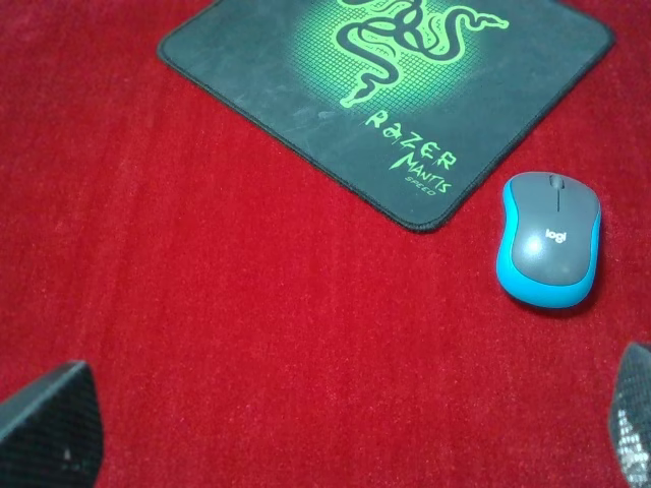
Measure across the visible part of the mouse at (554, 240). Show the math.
Physical size ≈ 5.3 cm
Edges: (503, 236), (598, 244)
Apparent size = sqrt((598 - 503)^2 + (244 - 236)^2) = 95 px
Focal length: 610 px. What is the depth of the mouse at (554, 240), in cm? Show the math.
Depth = focal length * physical size / apparent size = 610 * 5.3 / 95 = 34.0 cm
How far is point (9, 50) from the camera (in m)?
0.499
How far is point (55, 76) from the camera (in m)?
0.481
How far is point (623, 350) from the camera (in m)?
0.355
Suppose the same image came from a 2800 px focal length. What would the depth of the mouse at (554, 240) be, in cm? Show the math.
Depth = focal length * physical size / apparent size = 2800 * 5.3 / 95 = 156.2 cm
